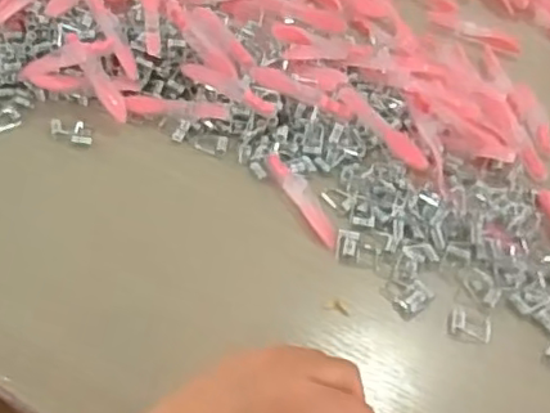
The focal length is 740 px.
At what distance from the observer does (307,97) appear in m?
0.535

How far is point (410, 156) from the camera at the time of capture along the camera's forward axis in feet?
1.726

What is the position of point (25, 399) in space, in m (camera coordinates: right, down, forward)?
(-0.135, 0.104, 0.391)

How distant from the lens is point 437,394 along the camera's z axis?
432mm

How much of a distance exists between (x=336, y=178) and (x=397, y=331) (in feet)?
0.371

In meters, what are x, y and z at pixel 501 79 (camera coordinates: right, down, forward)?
(0.175, -0.102, 0.610)

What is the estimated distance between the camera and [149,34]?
53.3 centimetres

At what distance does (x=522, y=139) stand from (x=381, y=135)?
105mm

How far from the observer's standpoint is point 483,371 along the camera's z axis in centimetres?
44.7

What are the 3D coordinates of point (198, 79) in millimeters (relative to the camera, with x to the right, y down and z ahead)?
(-56, -93, 530)

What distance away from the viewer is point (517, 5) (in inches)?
26.79

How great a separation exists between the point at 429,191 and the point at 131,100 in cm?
21.5

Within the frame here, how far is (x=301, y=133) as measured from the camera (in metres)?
0.528

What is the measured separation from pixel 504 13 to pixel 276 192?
31.7 centimetres

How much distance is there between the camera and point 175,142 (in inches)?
20.48

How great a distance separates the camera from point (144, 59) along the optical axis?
54.3cm
